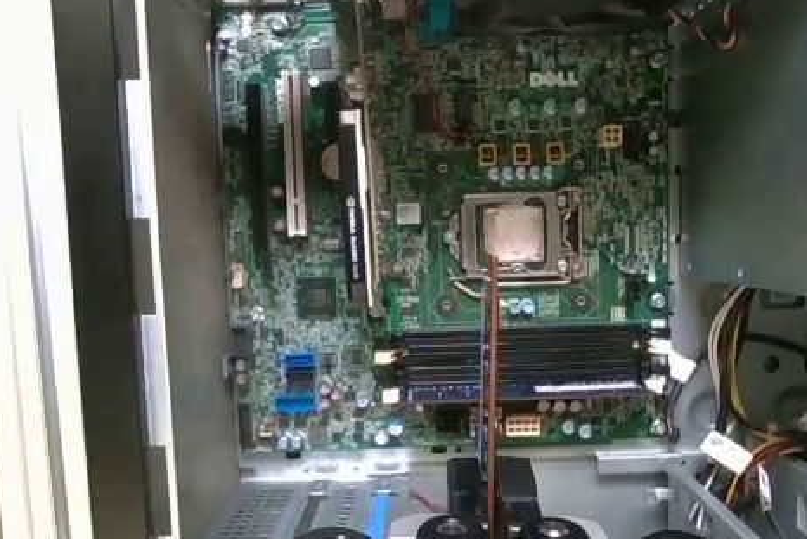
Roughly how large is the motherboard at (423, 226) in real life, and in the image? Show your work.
Physical span ≈ 24.3 cm
Edge pixels: (228, 231), (668, 221)
Span in pixels = √((668 - 228)² + (231 - 221)²) = 440 px
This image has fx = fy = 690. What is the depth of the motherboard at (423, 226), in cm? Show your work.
Depth = focal length · physical span / span in pixels = 690 · 24.3 / 440 = 38.1 cm
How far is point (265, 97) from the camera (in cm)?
36.7
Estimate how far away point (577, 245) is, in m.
0.378
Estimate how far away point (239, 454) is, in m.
0.388
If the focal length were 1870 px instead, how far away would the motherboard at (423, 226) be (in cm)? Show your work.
Depth = focal length · physical span / span in pixels = 1870 · 24.3 / 440 = 103.3 cm
